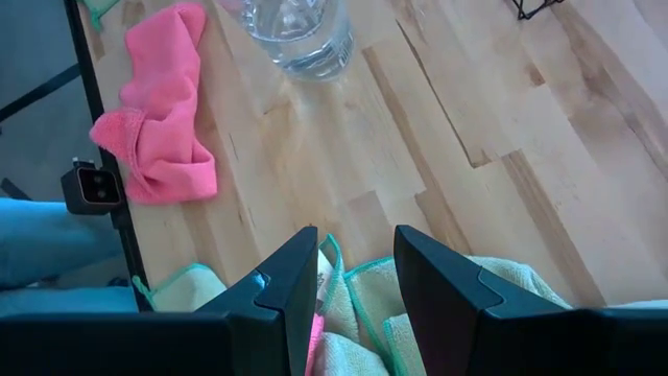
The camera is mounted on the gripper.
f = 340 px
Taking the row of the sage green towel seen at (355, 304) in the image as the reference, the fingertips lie above it.
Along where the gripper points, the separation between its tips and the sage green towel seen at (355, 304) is 15.9cm.
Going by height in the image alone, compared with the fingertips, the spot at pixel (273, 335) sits lower.
